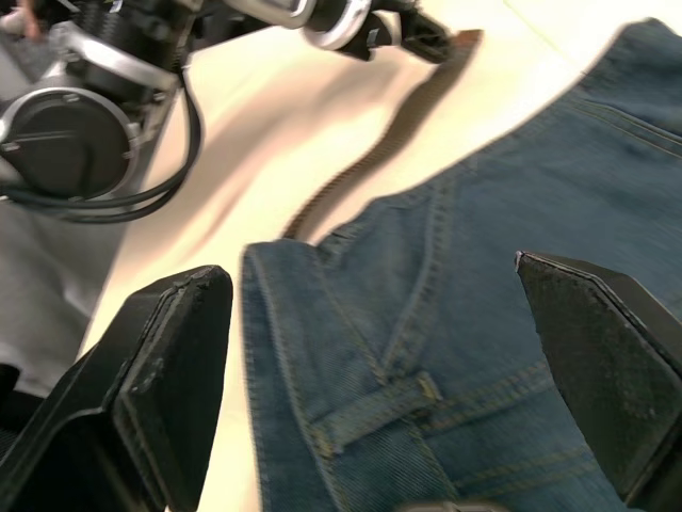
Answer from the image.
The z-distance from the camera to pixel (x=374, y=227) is 278 mm.
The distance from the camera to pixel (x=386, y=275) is 248 mm.
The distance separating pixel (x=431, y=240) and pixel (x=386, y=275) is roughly 37 mm.
